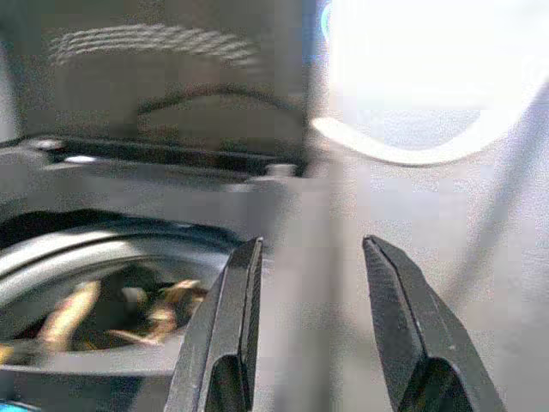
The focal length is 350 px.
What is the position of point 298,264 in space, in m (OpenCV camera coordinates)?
(0.016, 0.043, 0.236)

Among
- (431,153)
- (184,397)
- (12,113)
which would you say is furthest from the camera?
(12,113)

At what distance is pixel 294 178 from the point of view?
37.4 cm

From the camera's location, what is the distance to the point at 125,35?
1.395ft

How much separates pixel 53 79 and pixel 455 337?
557mm

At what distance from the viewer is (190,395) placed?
0.205 feet

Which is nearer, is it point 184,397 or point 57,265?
point 184,397

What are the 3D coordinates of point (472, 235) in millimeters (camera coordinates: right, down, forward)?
(302, 52, 529)

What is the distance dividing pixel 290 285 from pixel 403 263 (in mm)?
131

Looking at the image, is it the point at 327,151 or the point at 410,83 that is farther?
the point at 410,83

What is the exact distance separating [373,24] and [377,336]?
48.0 cm

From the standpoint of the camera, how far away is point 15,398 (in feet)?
0.53

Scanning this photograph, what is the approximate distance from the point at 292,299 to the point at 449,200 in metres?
0.40

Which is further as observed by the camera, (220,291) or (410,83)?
(410,83)

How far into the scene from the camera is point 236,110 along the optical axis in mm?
423

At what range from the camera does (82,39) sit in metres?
0.44

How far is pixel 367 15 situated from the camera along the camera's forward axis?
0.47m

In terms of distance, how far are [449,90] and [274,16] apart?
0.874 ft

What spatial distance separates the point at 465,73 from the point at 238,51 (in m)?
0.30

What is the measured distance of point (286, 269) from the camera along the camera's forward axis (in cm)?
22.7

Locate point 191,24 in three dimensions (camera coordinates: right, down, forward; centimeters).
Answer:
(-9.5, -20.3, 39.7)

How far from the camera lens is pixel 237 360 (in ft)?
0.22

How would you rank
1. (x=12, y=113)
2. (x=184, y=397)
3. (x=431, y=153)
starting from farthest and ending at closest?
(x=12, y=113) → (x=431, y=153) → (x=184, y=397)
